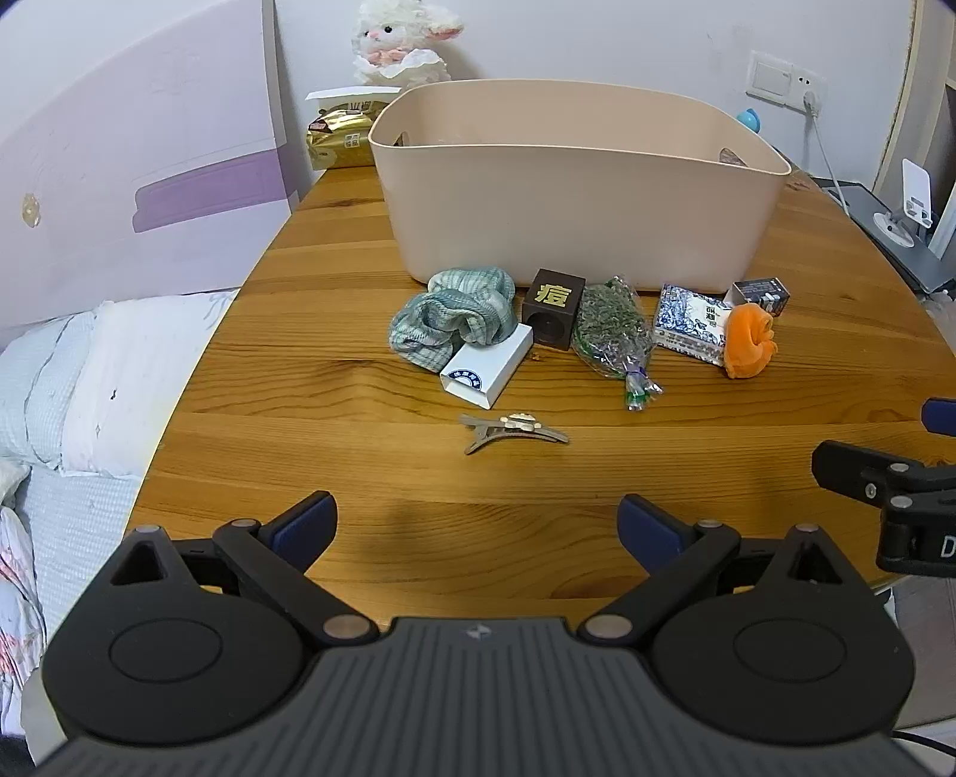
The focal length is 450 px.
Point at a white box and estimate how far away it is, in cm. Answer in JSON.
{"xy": [476, 373], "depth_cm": 25.6}
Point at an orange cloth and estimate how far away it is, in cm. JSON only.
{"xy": [748, 349], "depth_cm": 24.2}
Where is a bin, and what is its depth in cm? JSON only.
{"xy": [596, 181], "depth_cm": 23.5}
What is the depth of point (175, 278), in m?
0.743
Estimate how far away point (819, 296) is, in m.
0.320
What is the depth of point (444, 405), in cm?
26.2
